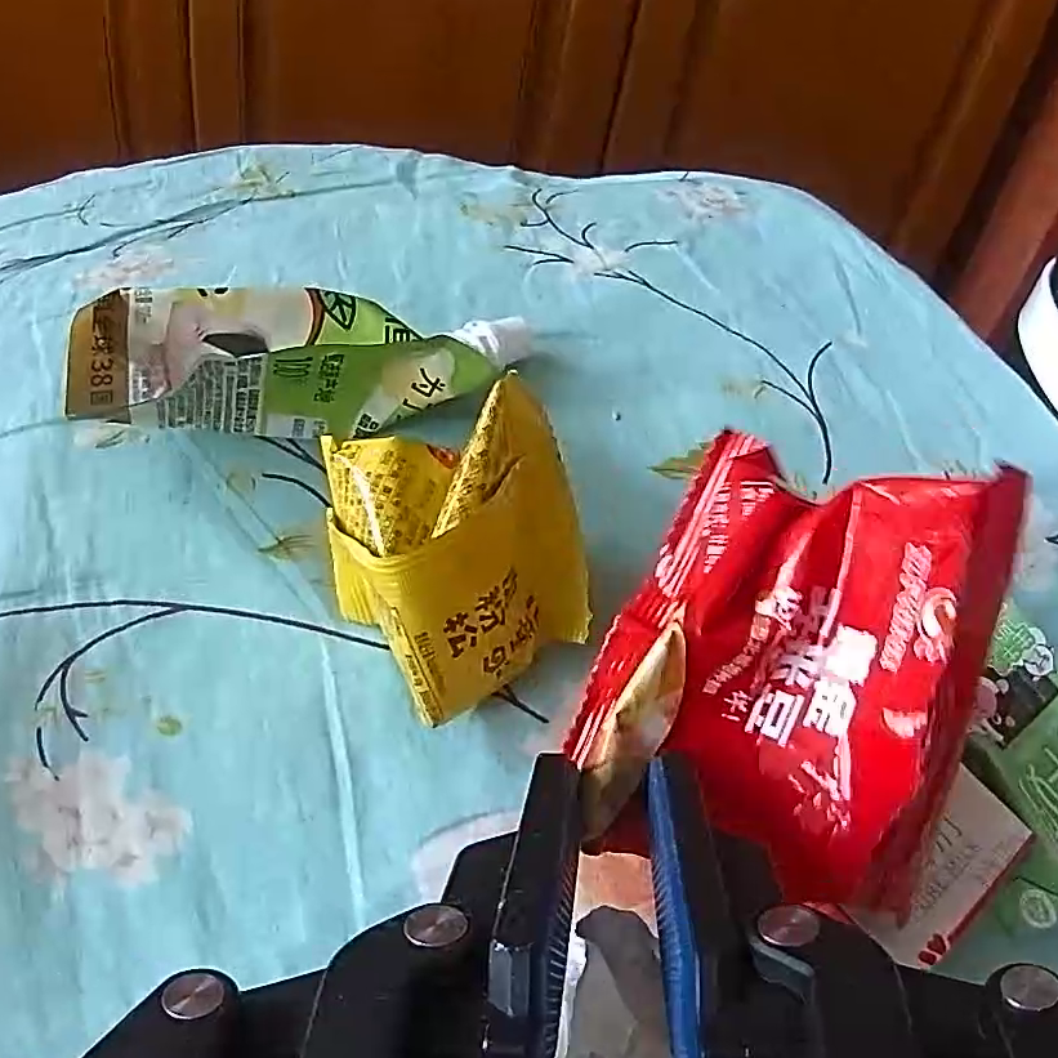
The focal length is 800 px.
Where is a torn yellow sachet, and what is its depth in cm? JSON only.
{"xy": [459, 557], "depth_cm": 15.3}
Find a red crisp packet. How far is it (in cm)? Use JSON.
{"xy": [795, 643], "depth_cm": 12.6}
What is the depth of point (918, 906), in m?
0.136
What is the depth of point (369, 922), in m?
0.146
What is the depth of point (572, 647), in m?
0.195
